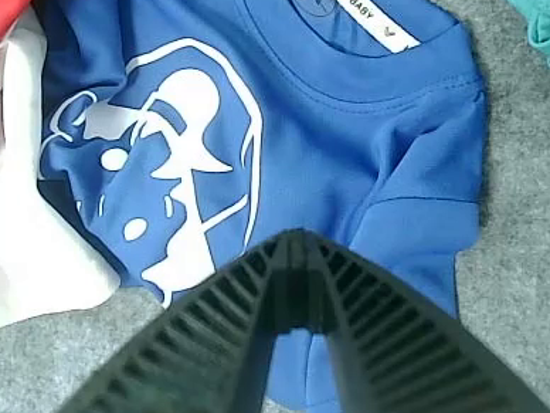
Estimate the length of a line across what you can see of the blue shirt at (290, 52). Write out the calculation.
True size ≈ 19.8 cm
Opposite edges: (50, 47), (471, 57)
Size in pixels = √((471 - 50)² + (57 - 47)²) = 421 px
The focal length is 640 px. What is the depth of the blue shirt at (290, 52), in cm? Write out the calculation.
Distance = focal length · true size / size in pixels = 640 · 19.8 / 421 = 30.1 cm
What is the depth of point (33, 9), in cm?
30.9
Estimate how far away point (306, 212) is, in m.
0.259
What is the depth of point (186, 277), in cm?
27.2
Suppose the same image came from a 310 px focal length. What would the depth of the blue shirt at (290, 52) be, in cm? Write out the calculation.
Distance = focal length · true size / size in pixels = 310 · 19.8 / 421 = 14.6 cm
